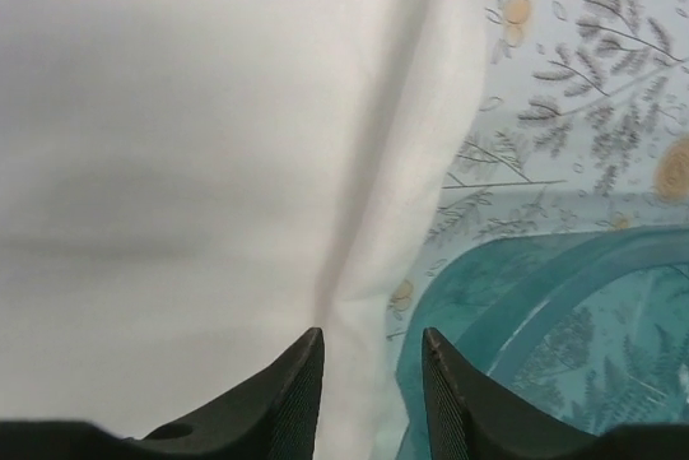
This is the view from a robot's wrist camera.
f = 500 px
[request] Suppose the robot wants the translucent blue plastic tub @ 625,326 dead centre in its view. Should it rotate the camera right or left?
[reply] right
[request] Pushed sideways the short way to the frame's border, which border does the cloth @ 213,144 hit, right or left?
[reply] left
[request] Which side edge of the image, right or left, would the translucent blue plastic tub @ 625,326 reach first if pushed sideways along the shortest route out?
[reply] right
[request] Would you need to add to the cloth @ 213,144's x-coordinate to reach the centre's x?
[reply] yes
